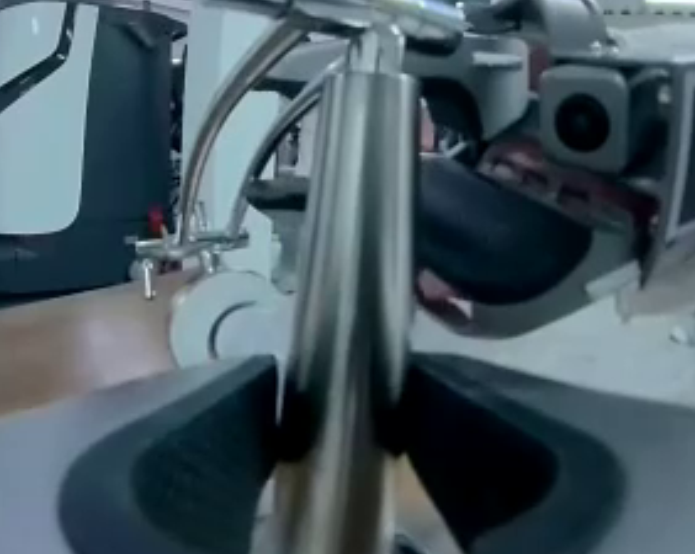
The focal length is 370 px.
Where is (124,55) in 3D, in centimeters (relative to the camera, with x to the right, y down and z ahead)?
(-71.0, -65.8, 90.2)

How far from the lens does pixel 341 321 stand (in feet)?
0.287

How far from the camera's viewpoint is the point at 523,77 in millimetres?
113

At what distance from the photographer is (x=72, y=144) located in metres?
0.904

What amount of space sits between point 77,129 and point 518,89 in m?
1.226

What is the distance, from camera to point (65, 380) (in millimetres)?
255

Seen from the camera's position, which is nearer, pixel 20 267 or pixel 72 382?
pixel 72 382

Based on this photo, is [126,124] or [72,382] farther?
[126,124]

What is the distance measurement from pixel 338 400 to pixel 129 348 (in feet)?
0.963

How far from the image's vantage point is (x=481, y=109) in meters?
0.119

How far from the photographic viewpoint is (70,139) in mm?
892

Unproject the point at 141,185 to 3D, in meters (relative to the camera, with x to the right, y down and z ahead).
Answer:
(-0.682, -0.274, 1.099)

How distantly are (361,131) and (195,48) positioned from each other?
1053mm

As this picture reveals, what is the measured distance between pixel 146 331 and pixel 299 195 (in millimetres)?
273

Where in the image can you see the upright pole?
[341, 281]

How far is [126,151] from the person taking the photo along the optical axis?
1.028 meters

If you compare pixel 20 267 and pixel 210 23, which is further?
pixel 20 267

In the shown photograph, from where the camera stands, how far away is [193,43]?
2.776ft
